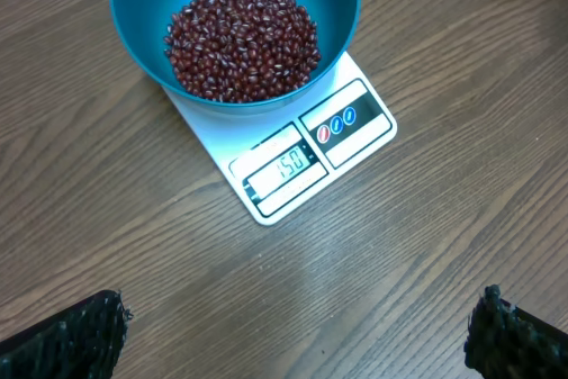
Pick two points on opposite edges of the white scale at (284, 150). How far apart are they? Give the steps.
Actual size ≈ 15.0 cm
Edge pixels: (214, 160), (354, 63)
Size in the image = √((354 − 214)² + (160 − 63)²) = 170 px
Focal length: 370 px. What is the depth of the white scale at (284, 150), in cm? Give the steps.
Distance = focal length × actual size ÷ size in the image = 370 × 15.0 ÷ 170 = 32.6 cm
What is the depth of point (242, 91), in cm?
27.9
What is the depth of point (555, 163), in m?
0.350
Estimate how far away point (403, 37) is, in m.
0.361
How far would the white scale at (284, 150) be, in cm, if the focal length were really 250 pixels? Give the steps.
Distance = focal length × actual size ÷ size in the image = 250 × 15.0 ÷ 170 = 22.1 cm
